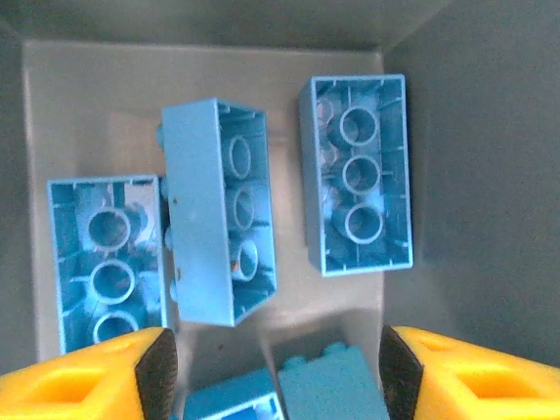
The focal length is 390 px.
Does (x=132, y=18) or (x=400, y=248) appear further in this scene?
(x=400, y=248)

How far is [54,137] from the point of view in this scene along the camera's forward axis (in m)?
0.128

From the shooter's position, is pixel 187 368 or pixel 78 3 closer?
pixel 78 3

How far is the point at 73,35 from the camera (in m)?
0.122

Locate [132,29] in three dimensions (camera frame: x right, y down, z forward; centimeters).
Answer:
(-4.7, -5.8, 12.1)

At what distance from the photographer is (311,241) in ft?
0.470

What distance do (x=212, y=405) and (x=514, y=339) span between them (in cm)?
9.2

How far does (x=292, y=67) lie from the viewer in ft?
0.467

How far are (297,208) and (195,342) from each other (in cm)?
6.3

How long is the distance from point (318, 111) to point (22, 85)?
10.1cm

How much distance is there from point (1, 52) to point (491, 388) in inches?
6.07

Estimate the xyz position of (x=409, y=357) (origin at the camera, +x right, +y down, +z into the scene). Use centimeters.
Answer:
(2.5, 2.9, 7.5)

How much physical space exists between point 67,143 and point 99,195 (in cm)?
2.1

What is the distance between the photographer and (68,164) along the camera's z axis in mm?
131

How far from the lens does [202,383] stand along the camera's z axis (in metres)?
0.145

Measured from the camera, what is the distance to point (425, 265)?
0.409 feet

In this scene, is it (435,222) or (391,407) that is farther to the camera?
(435,222)

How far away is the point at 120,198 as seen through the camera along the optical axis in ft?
0.417

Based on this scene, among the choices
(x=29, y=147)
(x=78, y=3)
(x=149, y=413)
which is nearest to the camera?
(x=149, y=413)

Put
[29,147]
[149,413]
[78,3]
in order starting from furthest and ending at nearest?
1. [29,147]
2. [78,3]
3. [149,413]

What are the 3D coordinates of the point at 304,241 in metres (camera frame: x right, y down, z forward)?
(0.009, 0.012, 0.148)

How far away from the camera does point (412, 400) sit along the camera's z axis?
0.243ft
